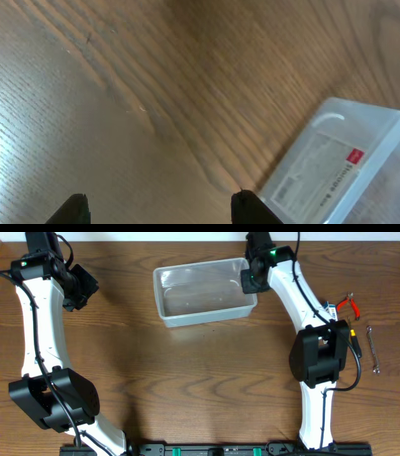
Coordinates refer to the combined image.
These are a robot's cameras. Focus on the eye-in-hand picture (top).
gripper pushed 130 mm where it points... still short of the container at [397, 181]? yes
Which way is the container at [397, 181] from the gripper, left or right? right
